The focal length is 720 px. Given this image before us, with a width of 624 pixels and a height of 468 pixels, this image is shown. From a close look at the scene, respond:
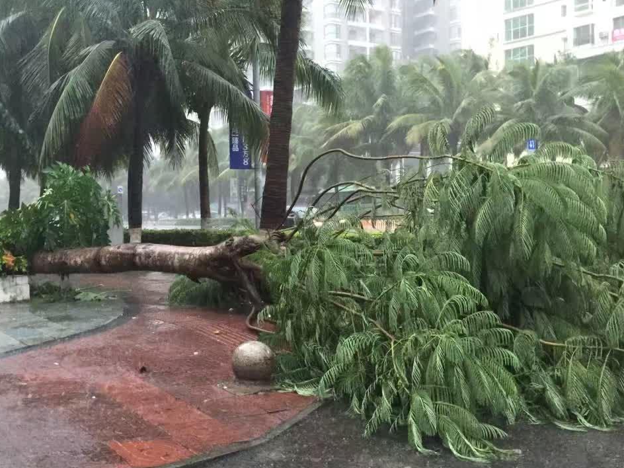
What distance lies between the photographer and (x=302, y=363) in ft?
22.7

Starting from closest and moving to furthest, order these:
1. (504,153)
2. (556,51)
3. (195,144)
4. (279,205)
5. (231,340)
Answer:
(504,153)
(231,340)
(279,205)
(195,144)
(556,51)

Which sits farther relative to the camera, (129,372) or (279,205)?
(279,205)

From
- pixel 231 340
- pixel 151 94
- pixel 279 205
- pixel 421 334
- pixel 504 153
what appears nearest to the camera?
pixel 421 334

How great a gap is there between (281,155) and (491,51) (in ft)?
185

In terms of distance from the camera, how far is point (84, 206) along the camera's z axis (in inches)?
484

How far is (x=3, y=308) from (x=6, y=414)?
5550 millimetres

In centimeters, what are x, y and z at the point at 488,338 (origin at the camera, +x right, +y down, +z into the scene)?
(141, 83, 586)

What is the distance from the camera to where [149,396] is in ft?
20.5

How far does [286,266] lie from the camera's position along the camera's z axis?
24.3ft

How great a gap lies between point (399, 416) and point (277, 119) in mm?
7293

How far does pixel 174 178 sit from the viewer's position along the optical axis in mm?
71495

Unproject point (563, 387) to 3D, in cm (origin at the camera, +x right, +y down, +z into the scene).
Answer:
(201, 123, 589)

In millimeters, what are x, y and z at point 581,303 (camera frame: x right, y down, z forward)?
(2412, 627, 6635)

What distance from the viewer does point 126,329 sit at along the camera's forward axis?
9258mm

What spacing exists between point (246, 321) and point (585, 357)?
441cm

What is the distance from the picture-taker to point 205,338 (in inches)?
343

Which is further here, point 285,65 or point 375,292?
point 285,65

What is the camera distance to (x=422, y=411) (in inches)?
207

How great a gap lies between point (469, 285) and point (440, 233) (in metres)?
0.64

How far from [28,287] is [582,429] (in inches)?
351

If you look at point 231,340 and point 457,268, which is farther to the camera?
point 231,340

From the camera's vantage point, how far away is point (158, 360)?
755 cm
